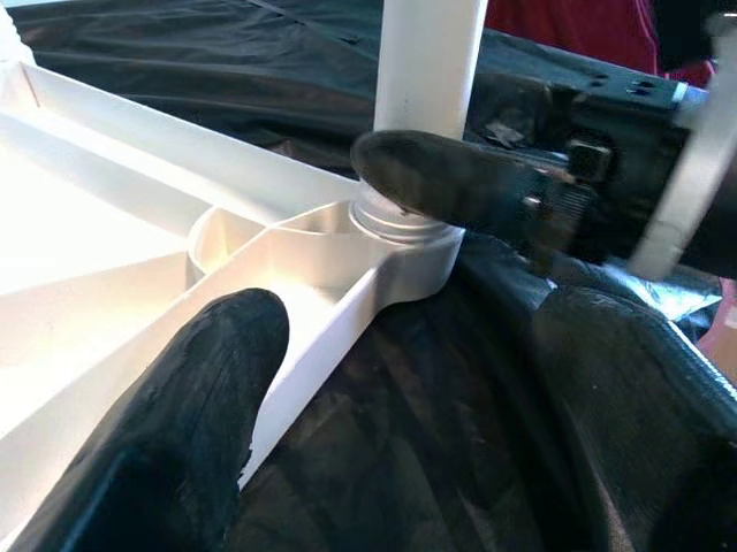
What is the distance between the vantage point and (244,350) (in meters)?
0.08

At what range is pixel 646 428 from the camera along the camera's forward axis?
67 millimetres

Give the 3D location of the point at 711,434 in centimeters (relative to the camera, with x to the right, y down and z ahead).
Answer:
(4.2, 2.0, 5.8)

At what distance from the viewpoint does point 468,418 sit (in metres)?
0.17

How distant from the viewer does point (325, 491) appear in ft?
0.49

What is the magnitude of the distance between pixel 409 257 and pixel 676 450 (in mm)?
134

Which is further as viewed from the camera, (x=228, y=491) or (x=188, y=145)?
(x=188, y=145)

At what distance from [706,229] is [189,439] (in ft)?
0.46

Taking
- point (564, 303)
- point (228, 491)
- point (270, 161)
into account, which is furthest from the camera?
point (270, 161)

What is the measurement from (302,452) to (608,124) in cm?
13.9

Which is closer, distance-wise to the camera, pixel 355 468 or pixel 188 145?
pixel 355 468

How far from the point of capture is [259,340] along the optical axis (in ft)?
0.27

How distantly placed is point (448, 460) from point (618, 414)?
0.09 metres

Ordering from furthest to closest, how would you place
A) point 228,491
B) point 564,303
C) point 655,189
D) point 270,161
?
point 270,161
point 655,189
point 564,303
point 228,491

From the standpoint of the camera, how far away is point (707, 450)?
58 millimetres

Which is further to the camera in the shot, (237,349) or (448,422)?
(448,422)

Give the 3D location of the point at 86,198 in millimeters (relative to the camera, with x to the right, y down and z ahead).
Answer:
(-153, -41, 250)

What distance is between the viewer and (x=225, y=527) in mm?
68

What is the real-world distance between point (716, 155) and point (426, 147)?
8.1cm

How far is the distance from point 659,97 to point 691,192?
31 mm

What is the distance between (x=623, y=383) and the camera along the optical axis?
0.07 m

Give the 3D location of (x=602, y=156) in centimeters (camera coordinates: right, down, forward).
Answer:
(6.6, -3.4, 13.3)

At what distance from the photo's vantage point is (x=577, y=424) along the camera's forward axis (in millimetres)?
83
